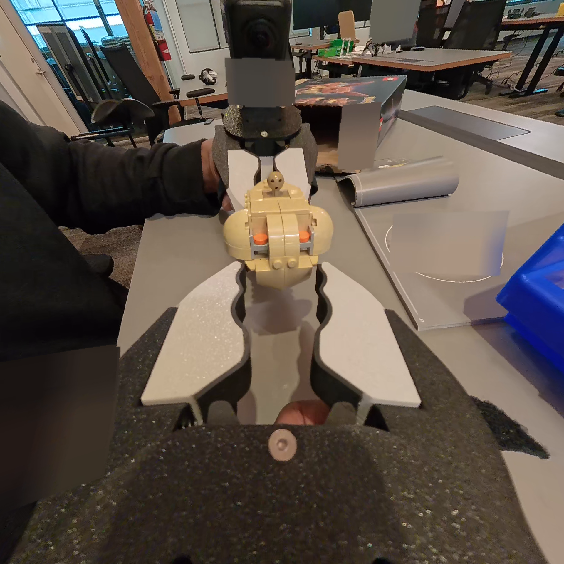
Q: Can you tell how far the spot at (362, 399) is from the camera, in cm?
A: Approximately 6.3 cm.
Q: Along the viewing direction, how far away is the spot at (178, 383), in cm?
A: The spot at (178, 383) sits about 6.5 cm away.
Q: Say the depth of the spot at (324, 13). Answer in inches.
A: Somewhere near 171.7 in.
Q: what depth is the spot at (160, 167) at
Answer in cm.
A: The depth is 31.3 cm.
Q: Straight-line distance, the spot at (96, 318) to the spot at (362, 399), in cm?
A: Estimated: 28.6 cm.
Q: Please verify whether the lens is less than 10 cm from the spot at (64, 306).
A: no
